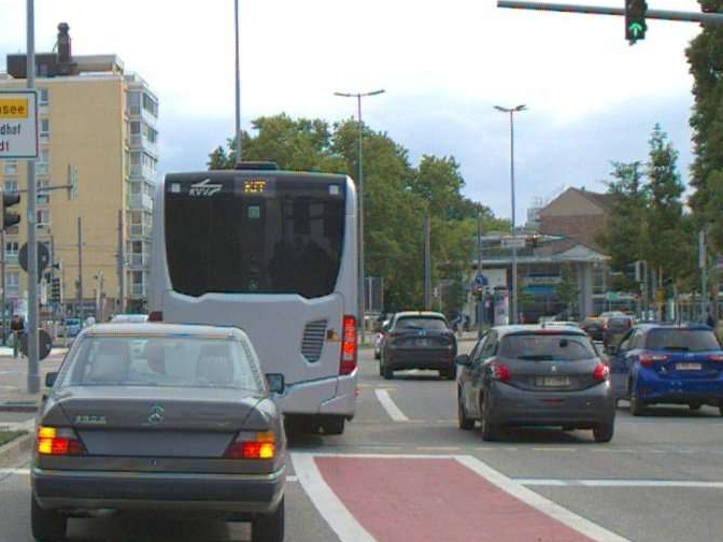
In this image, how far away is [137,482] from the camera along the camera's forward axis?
10.3 meters

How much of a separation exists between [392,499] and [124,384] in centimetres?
352

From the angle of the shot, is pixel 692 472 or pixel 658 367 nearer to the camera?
pixel 692 472

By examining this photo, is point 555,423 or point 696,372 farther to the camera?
point 696,372

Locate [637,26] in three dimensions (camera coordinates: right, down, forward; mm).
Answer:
(3691, -3147, 24097)

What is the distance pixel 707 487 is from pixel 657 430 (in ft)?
28.1

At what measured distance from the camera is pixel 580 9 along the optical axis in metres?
24.4

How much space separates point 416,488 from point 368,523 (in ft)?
9.00

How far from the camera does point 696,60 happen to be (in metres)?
66.3

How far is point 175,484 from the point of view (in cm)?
1034

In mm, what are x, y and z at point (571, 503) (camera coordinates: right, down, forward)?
(1745, 1865, 14794)

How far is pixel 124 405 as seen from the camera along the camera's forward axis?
1032cm

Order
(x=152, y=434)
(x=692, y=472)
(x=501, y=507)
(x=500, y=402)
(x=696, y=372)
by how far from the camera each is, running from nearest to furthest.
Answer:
(x=152, y=434) → (x=501, y=507) → (x=692, y=472) → (x=500, y=402) → (x=696, y=372)

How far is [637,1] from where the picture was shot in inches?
950

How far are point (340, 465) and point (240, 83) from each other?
36056 mm

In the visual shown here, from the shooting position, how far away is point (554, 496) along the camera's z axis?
15382mm

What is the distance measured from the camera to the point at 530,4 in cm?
2438

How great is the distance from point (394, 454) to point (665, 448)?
11.7ft

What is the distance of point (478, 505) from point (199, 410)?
15.1 ft

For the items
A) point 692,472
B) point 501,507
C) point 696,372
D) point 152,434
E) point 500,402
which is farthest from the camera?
point 696,372

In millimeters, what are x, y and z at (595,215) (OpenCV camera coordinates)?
(8416, -1918, 64456)

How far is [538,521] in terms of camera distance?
13451 mm
